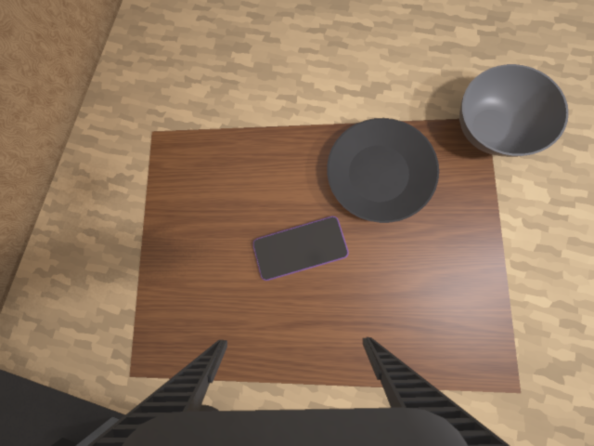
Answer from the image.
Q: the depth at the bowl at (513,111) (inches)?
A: About 15.6 inches.
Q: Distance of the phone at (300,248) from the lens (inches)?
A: About 15.4 inches.
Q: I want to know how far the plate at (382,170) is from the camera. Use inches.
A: About 15.8 inches.
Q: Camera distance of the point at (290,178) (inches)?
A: About 16.4 inches.
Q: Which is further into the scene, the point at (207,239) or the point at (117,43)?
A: The point at (117,43).
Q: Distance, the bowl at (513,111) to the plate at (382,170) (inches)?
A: About 9.3 inches.
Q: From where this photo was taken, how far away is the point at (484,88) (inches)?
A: About 15.3 inches.
